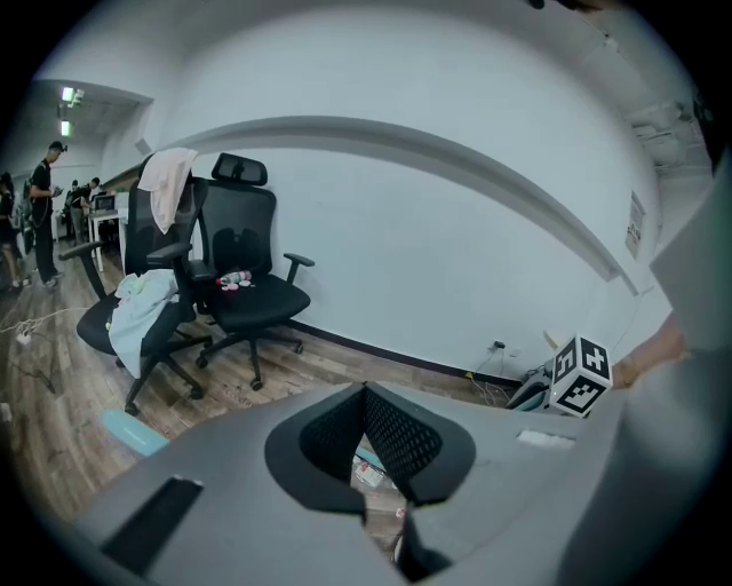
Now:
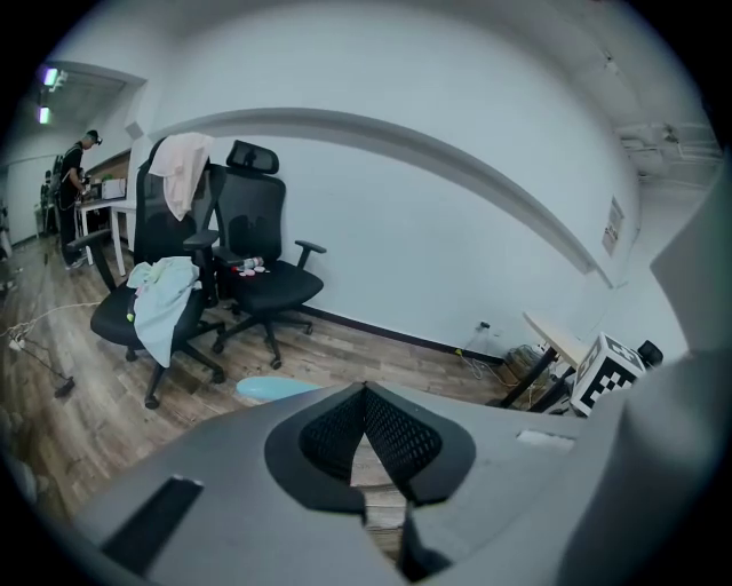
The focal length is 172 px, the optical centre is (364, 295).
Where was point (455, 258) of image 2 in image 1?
[462, 269]
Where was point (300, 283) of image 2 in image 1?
[282, 298]
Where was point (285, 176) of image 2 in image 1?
[275, 188]
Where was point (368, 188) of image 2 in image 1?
[360, 194]
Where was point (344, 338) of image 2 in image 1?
[338, 359]
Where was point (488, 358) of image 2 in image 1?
[504, 382]
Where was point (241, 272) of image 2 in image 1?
[224, 287]
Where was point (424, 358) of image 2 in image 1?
[429, 383]
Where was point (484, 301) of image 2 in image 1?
[498, 318]
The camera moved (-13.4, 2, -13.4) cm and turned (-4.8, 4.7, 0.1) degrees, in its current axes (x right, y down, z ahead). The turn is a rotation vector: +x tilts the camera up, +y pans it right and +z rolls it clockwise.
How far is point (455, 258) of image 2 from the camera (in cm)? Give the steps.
Match in image 1: (462, 269)
Lens distortion: too large to triangulate
Estimated depth ~ 118.5 cm
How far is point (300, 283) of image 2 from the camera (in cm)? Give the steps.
Match in image 1: (282, 298)
Lens distortion: small
With the camera's turn undone = (282, 298) rotated by (4.8, -4.7, -0.1) degrees = (264, 284)
Disparity in x = 264 - 300 = -36 px
Pixels from centre = 264 - 364 = -100 px
Depth = (focal length * move right - pixels from centre * move ahead) / disparity = (172 * (-13.4) - (-100) * (-13.4)) / (-36) = (-2304.8 - 1340) / (-36) = -3644.8 / (-36) = 101.2 cm
